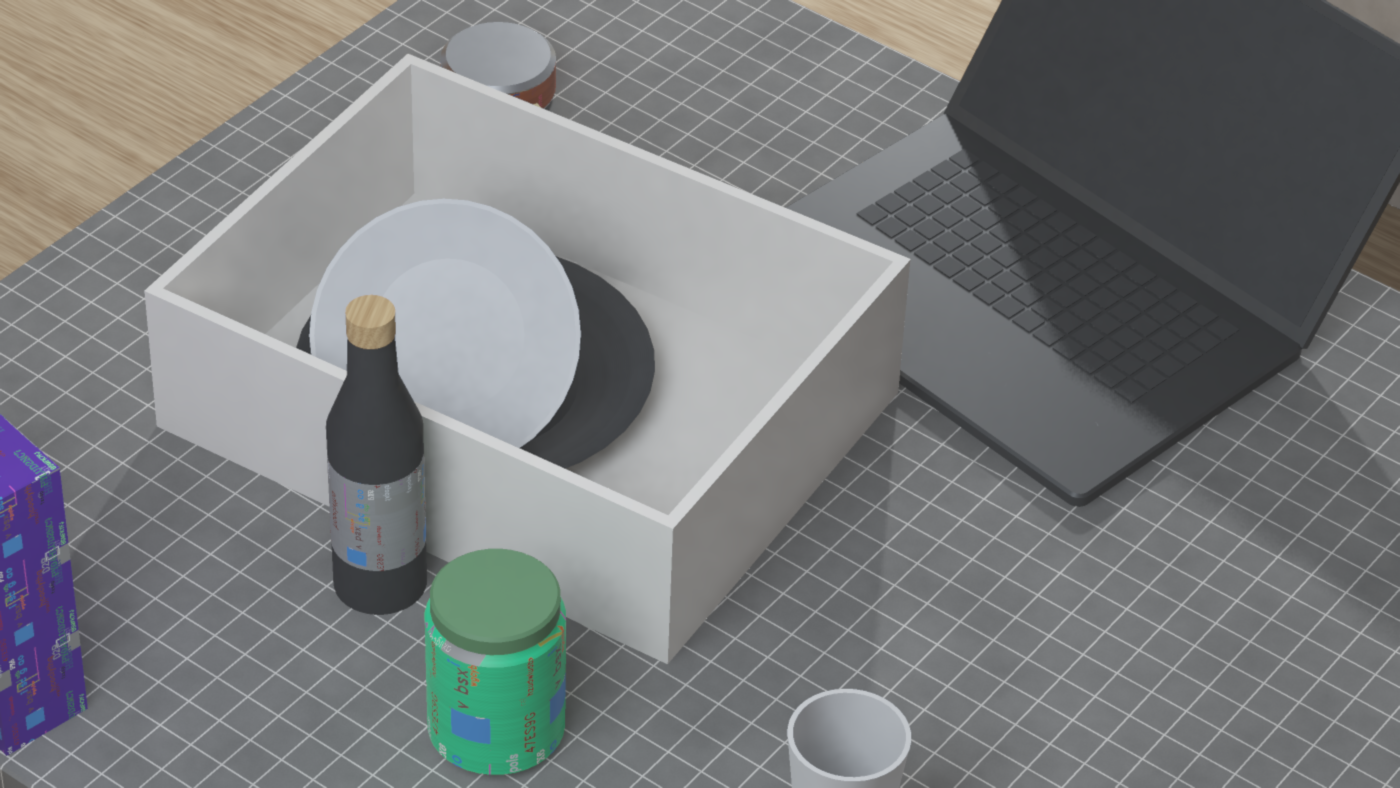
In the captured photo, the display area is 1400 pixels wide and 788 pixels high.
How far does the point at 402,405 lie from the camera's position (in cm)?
228.3

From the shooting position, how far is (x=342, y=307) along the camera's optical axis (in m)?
2.461

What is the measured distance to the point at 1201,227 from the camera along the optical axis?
2627 mm

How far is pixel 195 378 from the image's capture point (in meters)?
2.445

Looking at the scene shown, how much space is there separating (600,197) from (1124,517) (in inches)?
16.74

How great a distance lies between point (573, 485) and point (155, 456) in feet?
1.097

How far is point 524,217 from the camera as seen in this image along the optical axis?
2634 millimetres

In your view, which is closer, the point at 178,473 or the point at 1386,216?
the point at 178,473

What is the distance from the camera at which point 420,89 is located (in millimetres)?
2613

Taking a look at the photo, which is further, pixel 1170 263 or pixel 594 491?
pixel 1170 263

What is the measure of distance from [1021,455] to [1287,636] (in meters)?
0.220

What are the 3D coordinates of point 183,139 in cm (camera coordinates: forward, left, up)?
(370.8, 51.1, 25.2)

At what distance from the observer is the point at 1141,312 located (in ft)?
8.526

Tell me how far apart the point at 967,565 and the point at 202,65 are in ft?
5.215

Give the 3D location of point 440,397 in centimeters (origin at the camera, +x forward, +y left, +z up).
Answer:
(247.0, 17.1, -0.2)

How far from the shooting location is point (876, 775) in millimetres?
2156

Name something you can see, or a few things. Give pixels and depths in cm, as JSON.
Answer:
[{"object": "jar", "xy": [495, 661], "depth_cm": 221.1}, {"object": "plate", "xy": [461, 313], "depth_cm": 246.9}]
